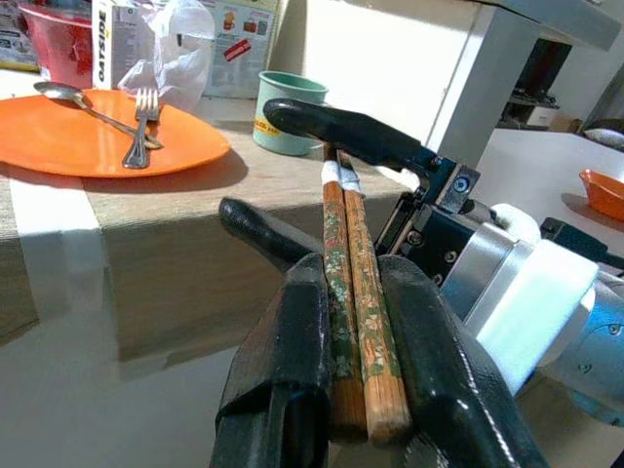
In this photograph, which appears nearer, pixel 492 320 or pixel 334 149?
pixel 492 320

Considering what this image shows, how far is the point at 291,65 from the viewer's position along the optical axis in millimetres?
669

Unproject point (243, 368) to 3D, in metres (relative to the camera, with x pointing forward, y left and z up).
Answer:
(0.063, 0.012, -0.022)

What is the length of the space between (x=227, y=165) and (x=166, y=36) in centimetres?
18.2

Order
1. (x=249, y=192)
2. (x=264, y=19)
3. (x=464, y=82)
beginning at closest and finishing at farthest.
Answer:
1. (x=249, y=192)
2. (x=464, y=82)
3. (x=264, y=19)

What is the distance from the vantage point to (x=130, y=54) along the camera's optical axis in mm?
490

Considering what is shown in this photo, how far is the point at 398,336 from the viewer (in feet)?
0.214

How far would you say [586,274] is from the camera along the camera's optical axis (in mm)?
113

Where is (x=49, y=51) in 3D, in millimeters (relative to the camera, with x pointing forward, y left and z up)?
(502, 341, 232)

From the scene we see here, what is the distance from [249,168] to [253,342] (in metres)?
0.379

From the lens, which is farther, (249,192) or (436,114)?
(436,114)

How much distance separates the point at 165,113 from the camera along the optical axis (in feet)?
1.599

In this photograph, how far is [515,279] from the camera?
0.126 m

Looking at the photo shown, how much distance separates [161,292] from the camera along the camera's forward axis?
351mm

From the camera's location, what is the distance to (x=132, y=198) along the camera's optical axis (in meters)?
0.321

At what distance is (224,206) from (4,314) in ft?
0.706

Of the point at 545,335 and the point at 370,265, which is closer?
the point at 370,265

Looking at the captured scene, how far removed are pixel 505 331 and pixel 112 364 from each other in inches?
14.78

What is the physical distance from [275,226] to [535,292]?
0.104m

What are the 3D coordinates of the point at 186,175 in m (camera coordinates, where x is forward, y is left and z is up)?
(0.378, 0.124, 0.055)

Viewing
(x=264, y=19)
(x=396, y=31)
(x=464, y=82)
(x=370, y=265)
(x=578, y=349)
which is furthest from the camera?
(x=264, y=19)

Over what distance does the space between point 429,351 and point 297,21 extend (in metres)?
0.684

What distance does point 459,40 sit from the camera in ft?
1.385
